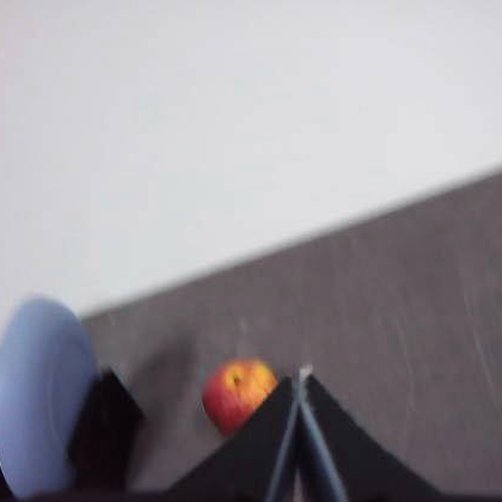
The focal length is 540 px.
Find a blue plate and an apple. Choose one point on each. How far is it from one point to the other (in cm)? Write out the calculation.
Blue plate: at (42, 387), depth ≈ 44.6 cm
Apple: at (238, 392), depth ≈ 49.1 cm
Difference in the image plane ≈ 15.6 cm
Depth difference = 49.1 − 44.6 = 4.5 cm
Distance = √(difference in the image plane² + depth difference²) = √(15.6² + 4.5²) = 16.2 cm
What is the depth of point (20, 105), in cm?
70.8
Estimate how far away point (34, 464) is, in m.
0.434
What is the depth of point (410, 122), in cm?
75.8
